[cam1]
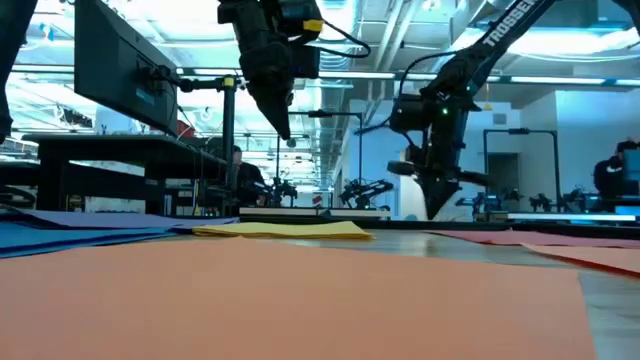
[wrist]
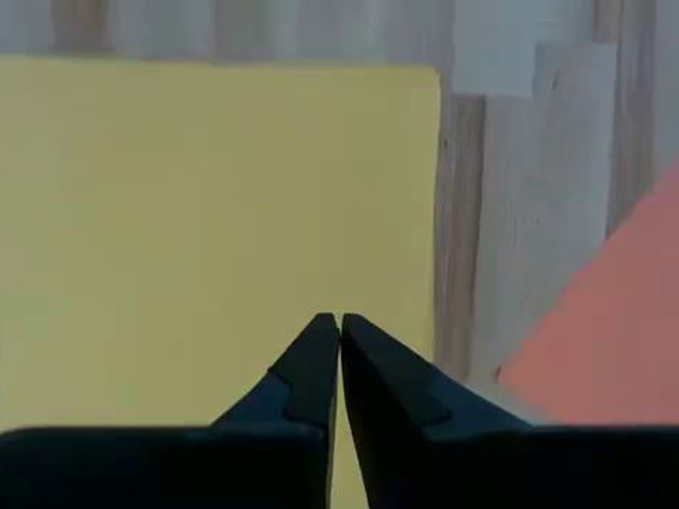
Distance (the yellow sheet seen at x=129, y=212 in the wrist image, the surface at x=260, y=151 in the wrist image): 82 mm.
